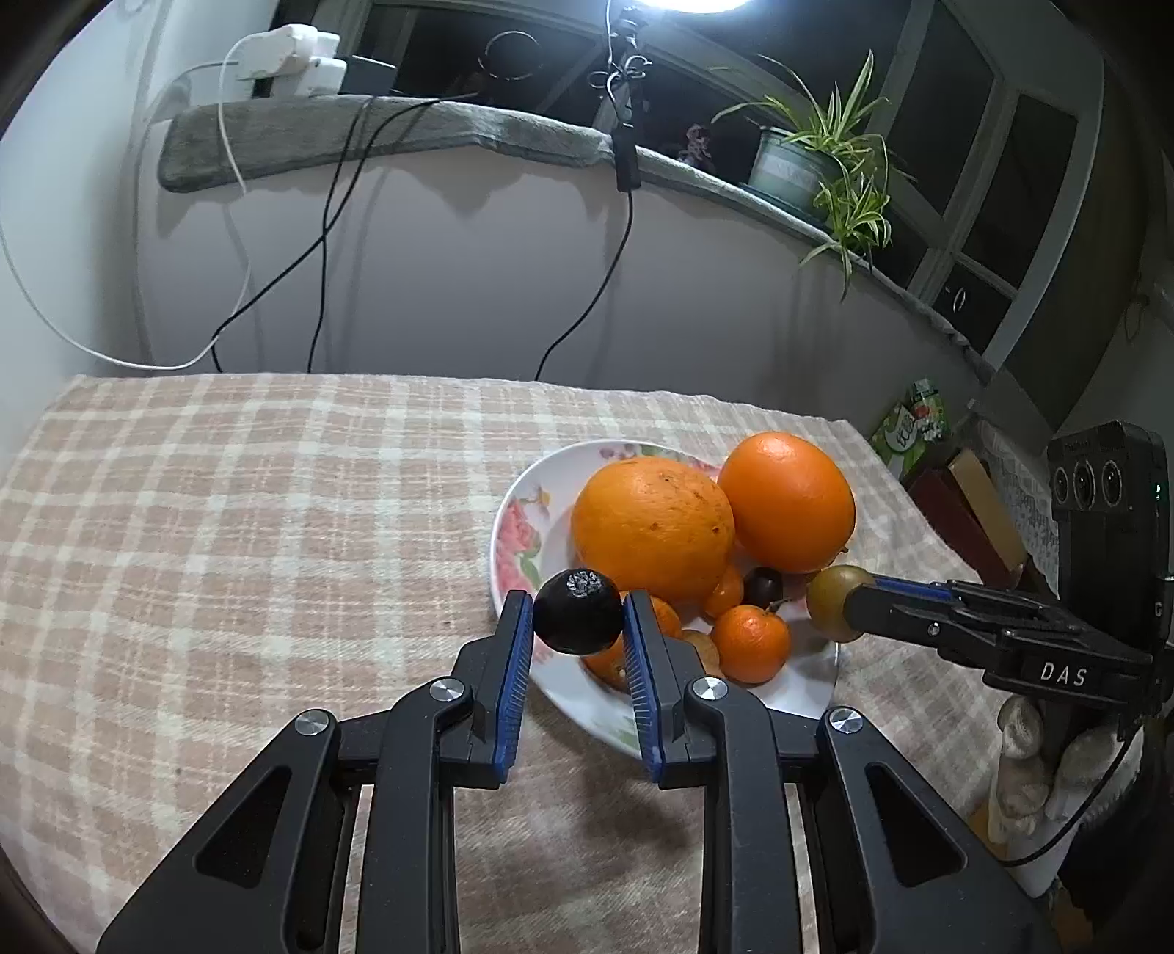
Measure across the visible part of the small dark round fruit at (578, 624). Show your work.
True size ≈ 2.5 cm
Edge pixels: (573, 568), (582, 657)
Size in pixels = √((582 - 573)² + (657 - 568)²) = 89 px
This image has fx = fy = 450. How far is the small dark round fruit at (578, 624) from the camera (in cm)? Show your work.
Distance = focal length · true size / size in pixels = 450 · 2.5 / 89 = 12.6 cm
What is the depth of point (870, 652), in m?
0.233
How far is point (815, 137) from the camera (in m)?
0.386
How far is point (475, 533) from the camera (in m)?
0.222
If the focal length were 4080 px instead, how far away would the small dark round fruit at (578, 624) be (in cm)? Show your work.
Distance = focal length · true size / size in pixels = 4080 · 2.5 / 89 = 114.6 cm
